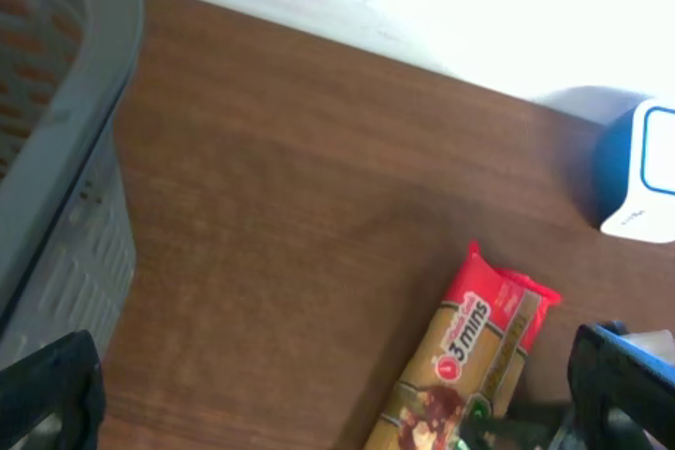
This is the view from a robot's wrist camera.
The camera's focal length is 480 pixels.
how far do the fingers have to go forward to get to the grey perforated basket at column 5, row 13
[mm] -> Looks like 171 millimetres.
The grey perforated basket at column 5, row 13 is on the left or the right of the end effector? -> Left!
